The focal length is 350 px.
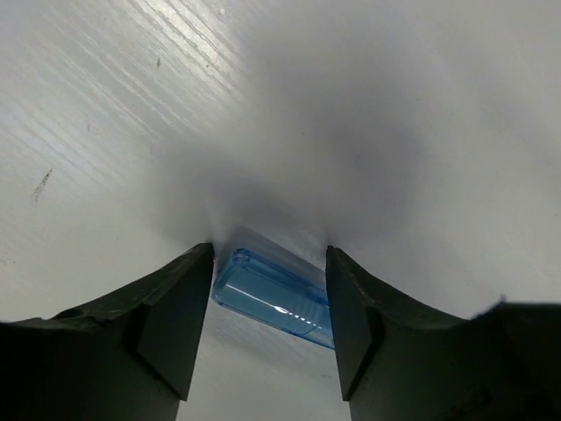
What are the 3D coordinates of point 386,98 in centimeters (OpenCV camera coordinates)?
(3.9, -4.2, 12.6)

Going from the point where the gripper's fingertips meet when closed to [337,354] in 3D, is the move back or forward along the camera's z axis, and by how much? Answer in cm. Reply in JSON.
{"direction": "back", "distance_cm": 3.3}

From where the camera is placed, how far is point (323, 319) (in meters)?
0.149

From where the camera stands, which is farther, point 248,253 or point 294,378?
point 294,378

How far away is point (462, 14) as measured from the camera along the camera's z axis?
116 mm

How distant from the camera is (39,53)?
0.385 ft

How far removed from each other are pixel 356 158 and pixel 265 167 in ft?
0.117

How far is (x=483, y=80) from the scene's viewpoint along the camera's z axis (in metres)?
0.124

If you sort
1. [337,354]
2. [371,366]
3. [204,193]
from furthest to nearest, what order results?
[204,193] > [337,354] > [371,366]

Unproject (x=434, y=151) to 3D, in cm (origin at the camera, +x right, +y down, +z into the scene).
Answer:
(6.0, -2.4, 13.4)

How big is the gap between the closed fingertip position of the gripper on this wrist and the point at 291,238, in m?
0.013

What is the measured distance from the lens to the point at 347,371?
3.86 inches

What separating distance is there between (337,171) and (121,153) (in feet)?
0.275

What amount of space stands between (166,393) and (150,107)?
0.312 feet

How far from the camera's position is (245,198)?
14.0 centimetres

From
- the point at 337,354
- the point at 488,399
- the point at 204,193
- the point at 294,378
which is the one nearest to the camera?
the point at 488,399

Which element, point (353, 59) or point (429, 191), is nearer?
point (353, 59)

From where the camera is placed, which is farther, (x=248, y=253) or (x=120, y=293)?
(x=248, y=253)

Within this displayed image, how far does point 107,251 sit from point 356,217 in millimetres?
108

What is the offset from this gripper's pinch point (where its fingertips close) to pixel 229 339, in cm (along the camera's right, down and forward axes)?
(-1.9, 4.5, 1.9)

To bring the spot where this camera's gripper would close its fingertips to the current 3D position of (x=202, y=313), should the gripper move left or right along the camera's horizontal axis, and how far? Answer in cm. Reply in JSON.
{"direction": "left", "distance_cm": 2.5}

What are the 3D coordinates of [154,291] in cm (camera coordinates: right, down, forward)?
(-3.3, 2.0, 9.0)

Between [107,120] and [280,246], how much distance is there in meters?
0.083

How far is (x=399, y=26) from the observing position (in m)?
0.117

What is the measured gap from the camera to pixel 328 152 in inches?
5.25

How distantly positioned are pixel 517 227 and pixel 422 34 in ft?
0.301

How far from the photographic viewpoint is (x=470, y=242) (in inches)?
5.92
